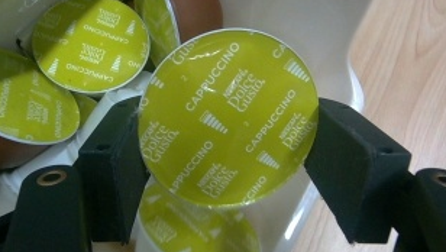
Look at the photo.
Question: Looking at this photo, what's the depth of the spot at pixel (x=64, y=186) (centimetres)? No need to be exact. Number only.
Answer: 6

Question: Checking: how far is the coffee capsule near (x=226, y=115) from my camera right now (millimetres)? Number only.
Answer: 88

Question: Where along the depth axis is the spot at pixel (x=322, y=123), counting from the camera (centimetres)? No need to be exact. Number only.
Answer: 9

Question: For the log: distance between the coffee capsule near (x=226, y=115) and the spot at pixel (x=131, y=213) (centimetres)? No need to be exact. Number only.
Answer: 4

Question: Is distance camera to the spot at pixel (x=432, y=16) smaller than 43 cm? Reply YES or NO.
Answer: YES.

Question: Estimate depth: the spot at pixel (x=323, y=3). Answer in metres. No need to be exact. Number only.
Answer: 0.14

